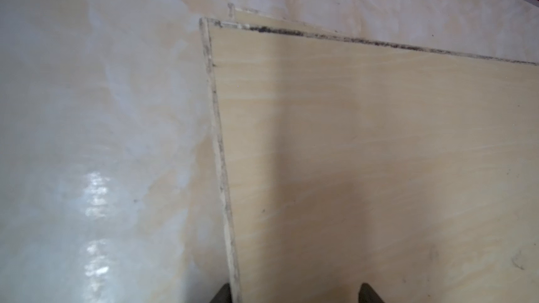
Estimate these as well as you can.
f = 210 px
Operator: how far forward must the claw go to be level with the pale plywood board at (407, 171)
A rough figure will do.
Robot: 6 cm
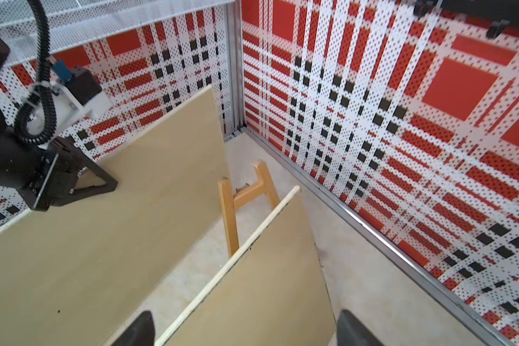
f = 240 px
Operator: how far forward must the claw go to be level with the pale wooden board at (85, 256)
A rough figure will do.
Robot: 22 cm
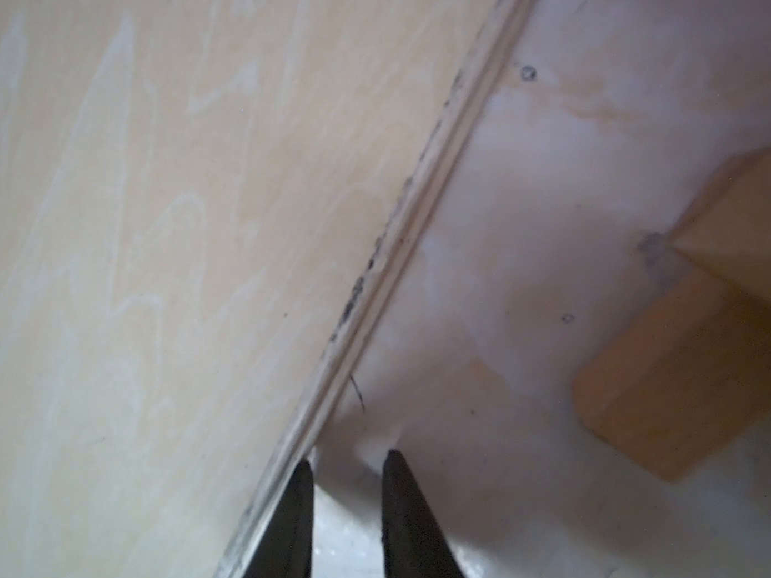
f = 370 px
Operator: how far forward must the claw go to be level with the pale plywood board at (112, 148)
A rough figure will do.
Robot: 4 cm
